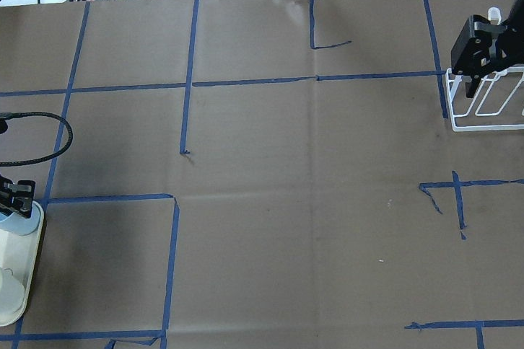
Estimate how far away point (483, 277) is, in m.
0.806
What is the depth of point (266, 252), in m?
0.840
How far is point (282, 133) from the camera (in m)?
0.939
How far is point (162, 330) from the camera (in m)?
0.799
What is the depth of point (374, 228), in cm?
84.9
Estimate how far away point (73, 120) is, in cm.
98.0
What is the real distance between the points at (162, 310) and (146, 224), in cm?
15.6
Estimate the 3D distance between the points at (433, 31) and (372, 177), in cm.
35.1
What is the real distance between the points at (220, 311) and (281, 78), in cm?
46.4
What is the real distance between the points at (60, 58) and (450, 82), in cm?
78.7
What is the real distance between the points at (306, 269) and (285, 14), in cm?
55.1
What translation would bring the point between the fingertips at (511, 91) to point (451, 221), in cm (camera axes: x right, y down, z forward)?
1.8, 15.7, 28.8
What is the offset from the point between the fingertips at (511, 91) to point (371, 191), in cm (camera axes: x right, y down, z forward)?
-11.3, 10.7, 31.5
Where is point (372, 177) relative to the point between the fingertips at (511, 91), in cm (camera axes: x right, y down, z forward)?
-10.8, 8.3, 33.1
